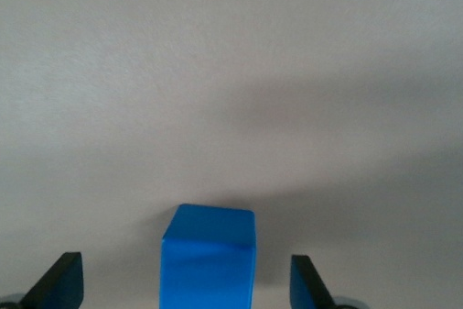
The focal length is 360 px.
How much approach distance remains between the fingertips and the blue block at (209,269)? approx. 16 millimetres
